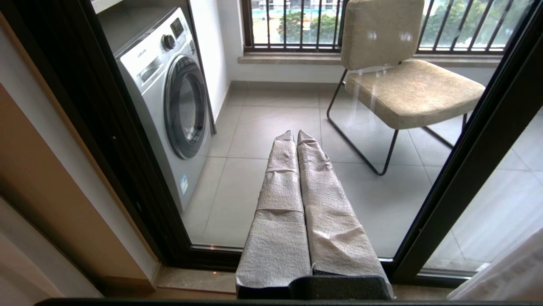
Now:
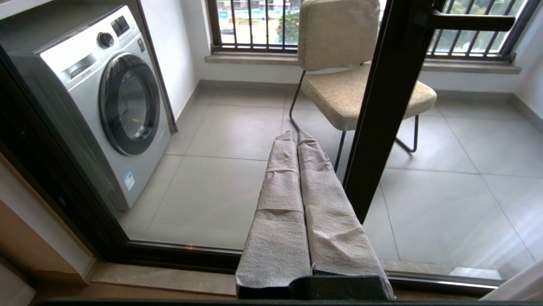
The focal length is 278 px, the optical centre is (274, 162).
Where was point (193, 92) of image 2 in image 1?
[226, 94]
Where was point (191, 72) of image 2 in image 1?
[224, 73]
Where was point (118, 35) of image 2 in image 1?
[176, 37]
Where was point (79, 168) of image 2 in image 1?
[158, 173]
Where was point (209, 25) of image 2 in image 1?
[242, 25]
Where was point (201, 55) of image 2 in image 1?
[234, 56]
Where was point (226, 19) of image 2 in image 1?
[260, 19]
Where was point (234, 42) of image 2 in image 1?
[267, 42]
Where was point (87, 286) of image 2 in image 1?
[154, 291]
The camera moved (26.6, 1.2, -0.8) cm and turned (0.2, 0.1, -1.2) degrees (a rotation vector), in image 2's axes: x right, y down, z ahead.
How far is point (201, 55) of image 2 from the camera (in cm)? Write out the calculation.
In image 1: (234, 56)
Lens distortion: small
Without the rotation = (234, 56) rotated by (-0.2, -0.1, 1.2) degrees = (236, 56)
Disparity in x = 236 - 201 = 35 px
Pixels from centre = 236 - 274 = -38 px
Depth = (focal length · move right - pixels from centre · move ahead) / disparity = (278 · 26.6 - (-38) · (-0.8)) / 35 = (7394.8 - 30.4) / 35 = 7364.4 / 35 = 210.4 cm
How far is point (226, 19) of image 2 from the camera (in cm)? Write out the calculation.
In image 1: (260, 19)
Lens distortion: small
Without the rotation = (260, 19) rotated by (-0.2, -0.1, 1.2) degrees = (263, 20)
Disparity in x = 263 - 226 = 37 px
Pixels from centre = 263 - 274 = -11 px
Depth = (focal length · move right - pixels from centre · move ahead) / disparity = (278 · 26.6 - (-11) · (-0.8)) / 37 = (7394.8 - 8.8) / 37 = 7386 / 37 = 199.6 cm
